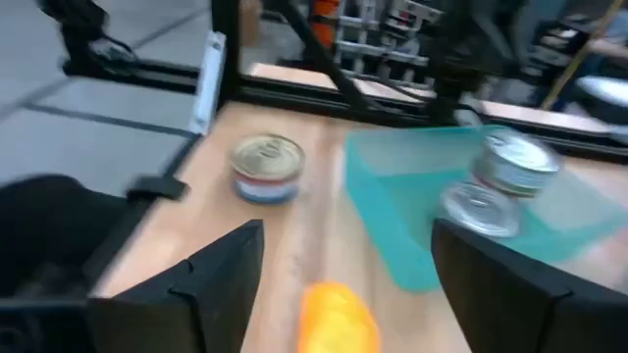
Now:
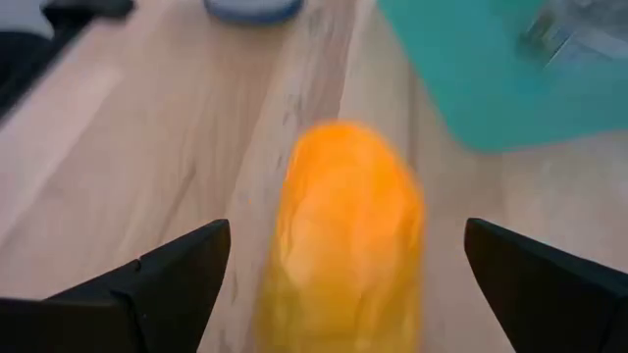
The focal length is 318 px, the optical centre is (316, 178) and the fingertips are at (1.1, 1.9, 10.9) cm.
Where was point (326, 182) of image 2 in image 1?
[325, 321]
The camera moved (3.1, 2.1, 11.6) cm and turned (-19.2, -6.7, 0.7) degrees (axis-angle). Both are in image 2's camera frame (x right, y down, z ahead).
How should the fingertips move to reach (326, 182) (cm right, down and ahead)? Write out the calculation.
In image 1: (325, 321)
Lens distortion: small
Without the rotation = (325, 321) rotated by (19.2, 6.7, -0.7) degrees = (361, 206)
Parallax in x = 361 - 326 = 35 px
Pixels from centre = 361 - 316 = 45 px
Depth = (focal length * move right - pixels from centre * move ahead) / parallax = (318 * 3.1 - 45 * 11.6) / 35 = (985.8 - 522) / 35 = 463.8 / 35 = 13.3 cm
Right of the camera = (x - centre x) * depth / focal length = (326 - 316) * 13.3 / 318 = 0.4 cm
Down from the camera = (y - centre y) * depth / focal length = (182 - 178) * 13.3 / 318 = 0.2 cm
From the fingertips = (right, down, depth) - fingertips = (0.4, 0.2, 13.3) - (1.1, 1.9, 10.9) = (-0.7, -1.7, 2.4) cm
Between the fingers? no
